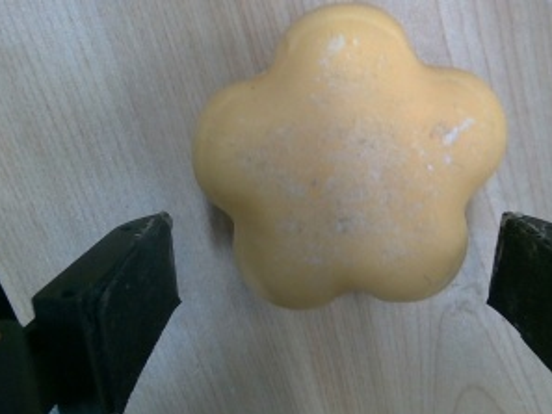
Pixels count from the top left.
The span of the yellow-orange flower-shaped soap from edge to edge is 2.1 inches.
The estimated depth of the yellow-orange flower-shaped soap from the camera is 2.7 inches.
